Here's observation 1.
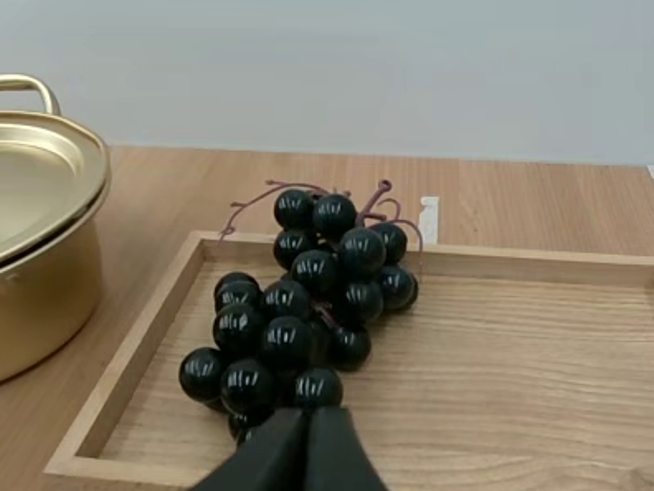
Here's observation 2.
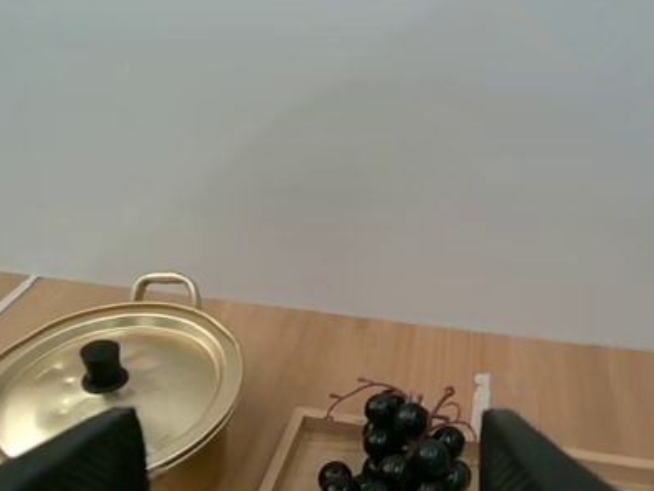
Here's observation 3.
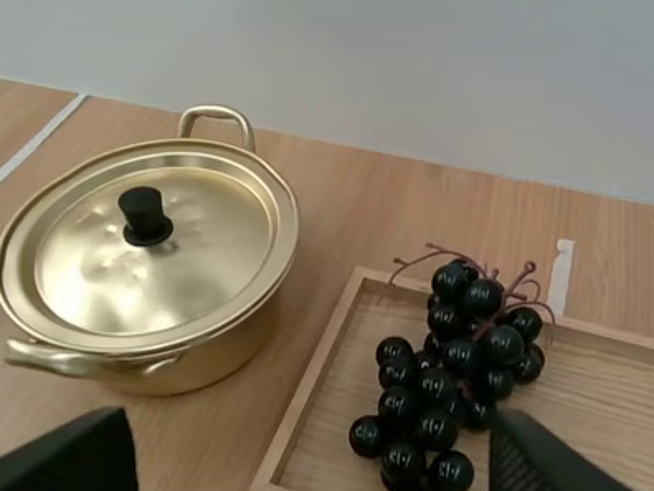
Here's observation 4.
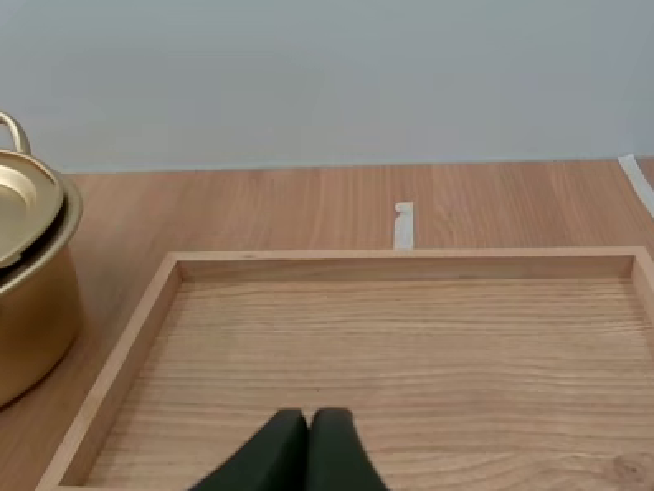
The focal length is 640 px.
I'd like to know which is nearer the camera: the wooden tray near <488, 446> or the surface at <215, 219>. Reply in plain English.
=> Depth-wise, of the wooden tray near <488, 446> and the surface at <215, 219>, the nearer is the wooden tray near <488, 446>.
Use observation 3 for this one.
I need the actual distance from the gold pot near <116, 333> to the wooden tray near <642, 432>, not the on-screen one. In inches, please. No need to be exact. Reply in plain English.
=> The straight-line distance between the gold pot near <116, 333> and the wooden tray near <642, 432> is 11 in.
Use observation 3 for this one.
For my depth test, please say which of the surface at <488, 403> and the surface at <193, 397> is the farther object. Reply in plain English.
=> Checking the surface at <488, 403> against the surface at <193, 397>, the farther from the camera turns out to be the surface at <193, 397>.
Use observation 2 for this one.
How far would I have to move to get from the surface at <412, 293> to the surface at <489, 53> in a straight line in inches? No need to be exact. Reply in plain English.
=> Measured in 3D, the distance from the surface at <412, 293> to the surface at <489, 53> is 8 in.
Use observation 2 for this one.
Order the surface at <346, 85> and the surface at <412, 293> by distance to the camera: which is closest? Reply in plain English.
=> In the depth comparison of the surface at <346, 85> and the surface at <412, 293>, the closer one is the surface at <346, 85>.
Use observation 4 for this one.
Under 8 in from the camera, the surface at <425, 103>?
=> No
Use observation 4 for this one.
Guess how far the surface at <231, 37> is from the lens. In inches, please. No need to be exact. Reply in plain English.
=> The camera sees the surface at <231, 37> at a depth of 17 in.
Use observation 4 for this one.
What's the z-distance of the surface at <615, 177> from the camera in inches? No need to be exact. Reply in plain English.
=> From the lens, the surface at <615, 177> is about 17 in away.
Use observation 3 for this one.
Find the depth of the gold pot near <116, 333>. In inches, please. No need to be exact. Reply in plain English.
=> The z-distance from the camera to the gold pot near <116, 333> is 13 in.
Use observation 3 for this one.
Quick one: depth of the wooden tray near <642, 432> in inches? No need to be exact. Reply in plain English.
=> The z-distance from the camera to the wooden tray near <642, 432> is 13 in.
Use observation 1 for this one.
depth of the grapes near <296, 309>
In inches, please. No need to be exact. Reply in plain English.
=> The grapes near <296, 309> has a depth from the camera of 10 in.
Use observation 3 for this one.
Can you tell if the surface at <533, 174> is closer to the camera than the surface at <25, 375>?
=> No
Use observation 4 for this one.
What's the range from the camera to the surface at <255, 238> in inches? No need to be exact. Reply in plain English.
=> The estimated depth of the surface at <255, 238> from the camera is 16 in.
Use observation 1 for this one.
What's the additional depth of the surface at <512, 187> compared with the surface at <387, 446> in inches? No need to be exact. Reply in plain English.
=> The extra depth of the surface at <512, 187> over the surface at <387, 446> is 7 in.
